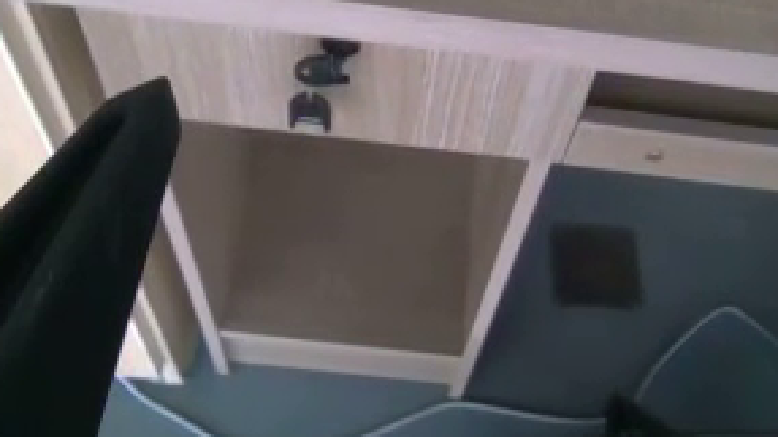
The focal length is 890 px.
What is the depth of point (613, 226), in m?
1.22
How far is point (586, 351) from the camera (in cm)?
111.4
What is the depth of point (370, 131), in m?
0.56
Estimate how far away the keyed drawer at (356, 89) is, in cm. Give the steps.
Real size: about 28.7 cm
Edge pixels: (96, 60), (575, 115)
Size in pixels = sqrt((575 - 96)^2 + (115 - 60)^2) = 482 px
Distance = focal length * real size / size in pixels = 890 * 28.7 / 482 = 53.0 cm
